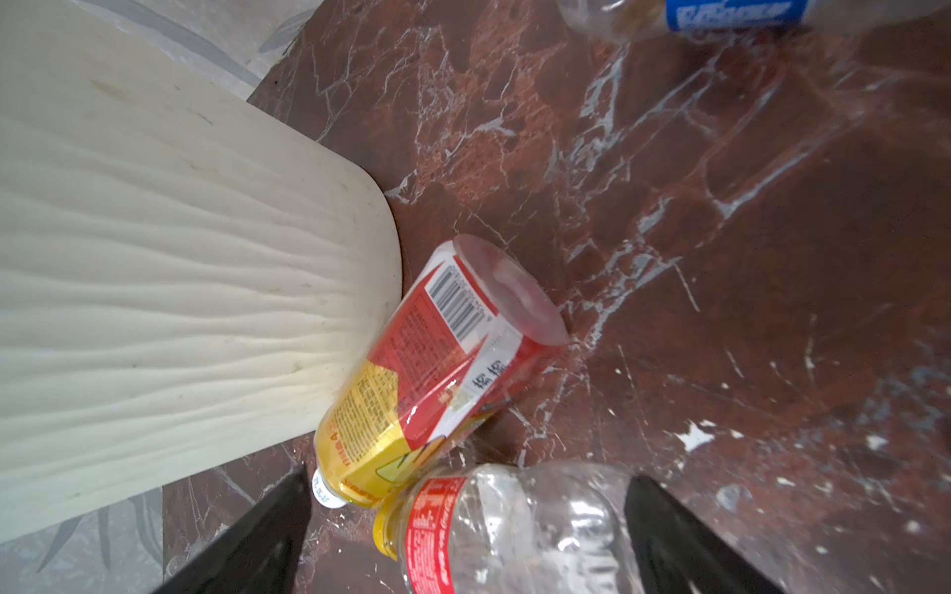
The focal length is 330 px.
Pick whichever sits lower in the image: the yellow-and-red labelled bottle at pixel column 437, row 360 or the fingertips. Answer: the fingertips
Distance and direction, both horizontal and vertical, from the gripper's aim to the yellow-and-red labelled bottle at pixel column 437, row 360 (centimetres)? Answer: left 0.9, then up 0.5
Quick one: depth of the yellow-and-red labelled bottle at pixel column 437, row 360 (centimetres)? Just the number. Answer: 13.7
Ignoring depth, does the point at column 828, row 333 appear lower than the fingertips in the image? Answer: no
